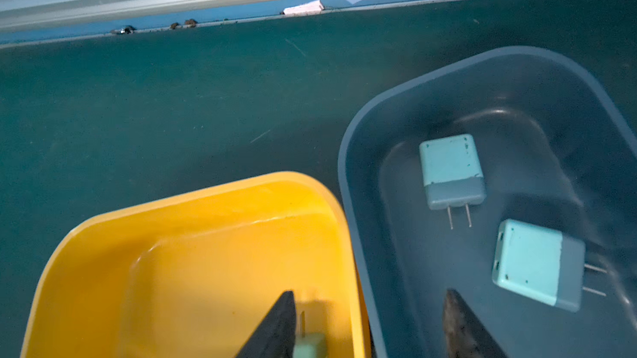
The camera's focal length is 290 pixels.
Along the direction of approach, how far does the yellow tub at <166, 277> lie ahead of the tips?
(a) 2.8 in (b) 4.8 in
b
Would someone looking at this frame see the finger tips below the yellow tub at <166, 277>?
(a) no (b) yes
b
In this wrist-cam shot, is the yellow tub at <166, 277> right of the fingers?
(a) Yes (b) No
b
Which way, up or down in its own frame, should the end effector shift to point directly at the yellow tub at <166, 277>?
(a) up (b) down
b
